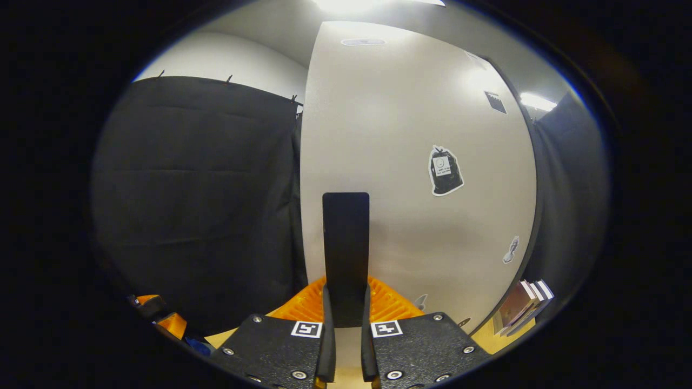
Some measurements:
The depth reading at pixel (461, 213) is 5.5 inches.
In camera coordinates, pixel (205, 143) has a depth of 13.3 inches.
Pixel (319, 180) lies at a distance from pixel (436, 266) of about 6.0 inches.
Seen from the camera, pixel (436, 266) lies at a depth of 5.8 inches.
